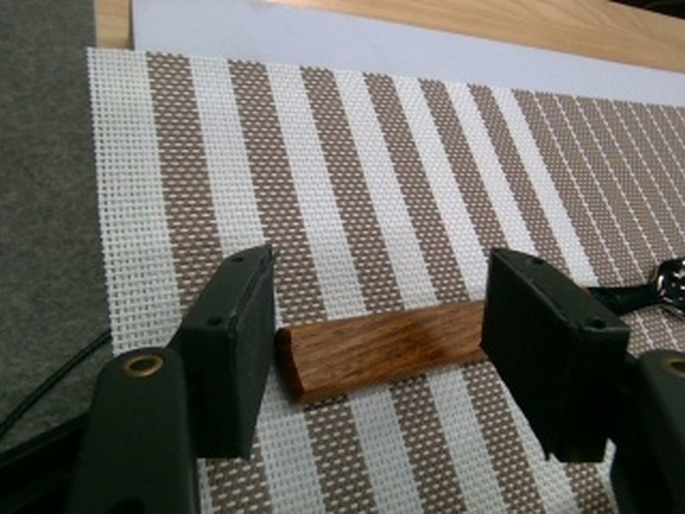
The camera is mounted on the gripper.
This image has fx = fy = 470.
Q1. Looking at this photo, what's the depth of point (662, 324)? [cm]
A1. 16.4

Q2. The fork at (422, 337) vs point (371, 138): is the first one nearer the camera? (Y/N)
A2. Y.

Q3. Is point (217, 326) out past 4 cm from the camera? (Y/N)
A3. Y.

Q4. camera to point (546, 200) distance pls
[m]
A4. 0.167

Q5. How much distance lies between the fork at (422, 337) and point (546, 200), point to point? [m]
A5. 0.085

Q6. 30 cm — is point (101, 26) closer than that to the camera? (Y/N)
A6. Y.

